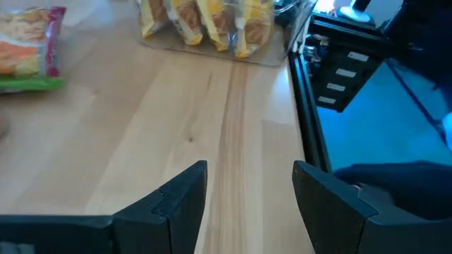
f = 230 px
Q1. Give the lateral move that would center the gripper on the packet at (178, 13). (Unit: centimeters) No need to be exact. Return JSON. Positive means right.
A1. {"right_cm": -8}

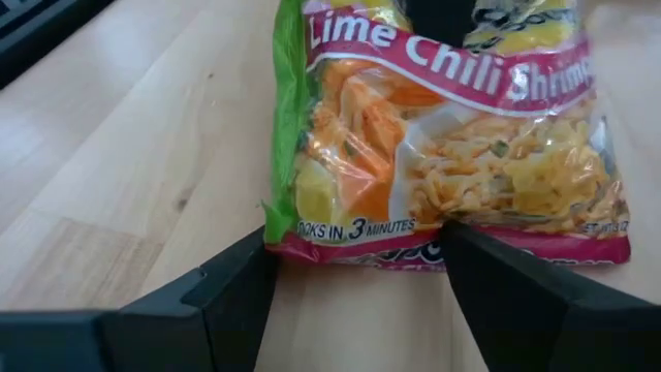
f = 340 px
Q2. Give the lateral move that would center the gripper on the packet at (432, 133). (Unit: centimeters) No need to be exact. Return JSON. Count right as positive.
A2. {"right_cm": 2}

